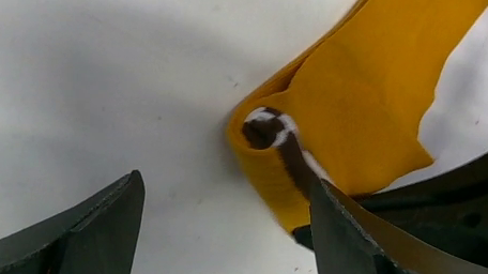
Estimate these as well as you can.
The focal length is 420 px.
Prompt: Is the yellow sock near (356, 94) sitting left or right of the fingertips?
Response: Right.

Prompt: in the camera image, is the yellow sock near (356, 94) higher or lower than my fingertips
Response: Higher.

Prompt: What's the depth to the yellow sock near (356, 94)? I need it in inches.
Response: Approx. 8.4 in.

